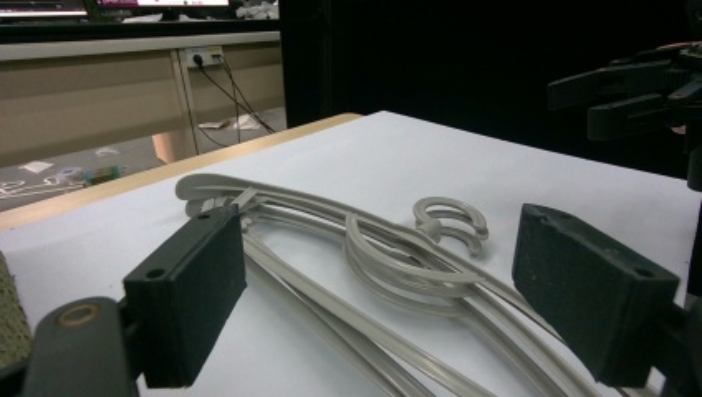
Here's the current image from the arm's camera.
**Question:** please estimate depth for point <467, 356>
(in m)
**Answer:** Approximately 0.24 m.

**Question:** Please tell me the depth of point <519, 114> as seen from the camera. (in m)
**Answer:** Approximately 1.10 m.

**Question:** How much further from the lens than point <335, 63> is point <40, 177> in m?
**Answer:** Approximately 0.44 m.

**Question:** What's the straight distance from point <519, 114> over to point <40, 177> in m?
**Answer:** Approximately 2.28 m.

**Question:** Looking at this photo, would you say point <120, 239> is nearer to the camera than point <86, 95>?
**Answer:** Yes.

